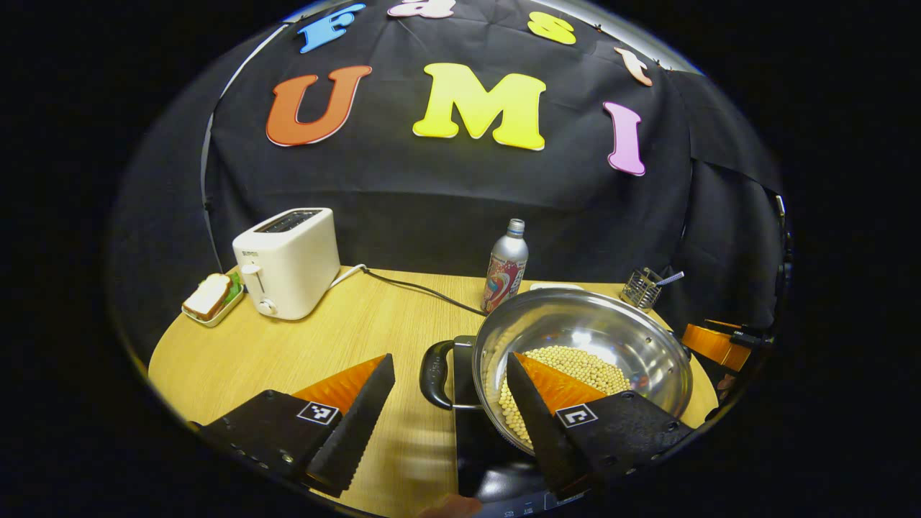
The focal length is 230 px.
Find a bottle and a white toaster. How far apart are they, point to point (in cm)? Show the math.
Bottle: pixel (509, 250), depth: about 34.2 cm
White toaster: pixel (286, 250), depth: about 25.8 cm
Gap in the image plane: about 32.1 cm
Depth gap = 34.2 - 25.8 = 8.4 cm
Straight-line distance = sqrt(gap in the image plane^2 + depth gap^2) = sqrt(32.1^2 + 8.4^2) = 33.2 cm
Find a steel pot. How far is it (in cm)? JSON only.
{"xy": [548, 317], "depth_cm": 26.1}
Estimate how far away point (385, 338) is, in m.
0.315
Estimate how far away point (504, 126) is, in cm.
48.7
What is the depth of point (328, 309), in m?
0.350
